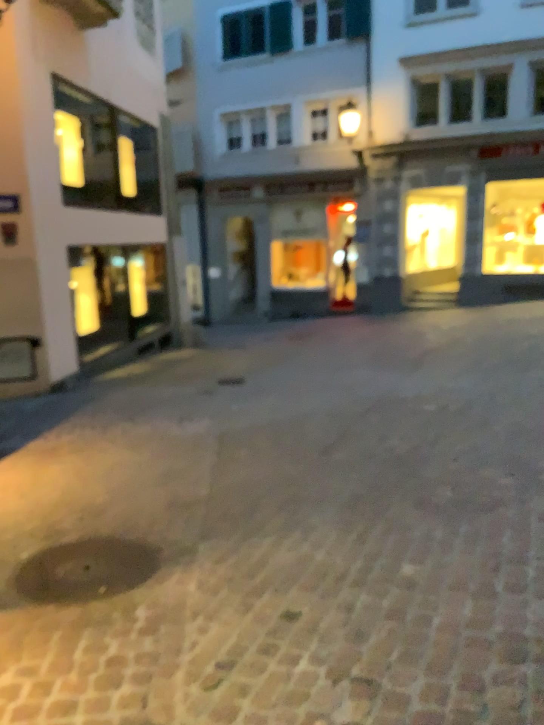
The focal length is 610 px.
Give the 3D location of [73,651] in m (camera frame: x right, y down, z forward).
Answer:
(-0.74, 1.12, 2.31)

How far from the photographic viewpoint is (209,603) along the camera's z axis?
260 cm

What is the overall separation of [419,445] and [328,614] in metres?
2.26

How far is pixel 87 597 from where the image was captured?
2.73m

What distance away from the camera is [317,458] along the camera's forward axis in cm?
445

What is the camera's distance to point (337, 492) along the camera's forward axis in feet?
12.3

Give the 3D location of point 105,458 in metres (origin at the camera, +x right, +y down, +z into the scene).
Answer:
(-1.30, 0.82, 4.81)

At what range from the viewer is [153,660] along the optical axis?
2.24m

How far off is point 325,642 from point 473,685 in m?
0.53

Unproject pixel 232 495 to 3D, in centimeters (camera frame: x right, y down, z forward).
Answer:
(-25, 90, 390)

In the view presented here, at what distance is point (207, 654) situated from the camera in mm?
2242

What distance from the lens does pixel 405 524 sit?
3.16m

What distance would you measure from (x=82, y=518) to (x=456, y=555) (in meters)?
2.16

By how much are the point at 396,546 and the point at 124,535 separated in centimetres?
149

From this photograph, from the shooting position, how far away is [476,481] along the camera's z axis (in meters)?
3.60

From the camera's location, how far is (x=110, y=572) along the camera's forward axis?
296 centimetres
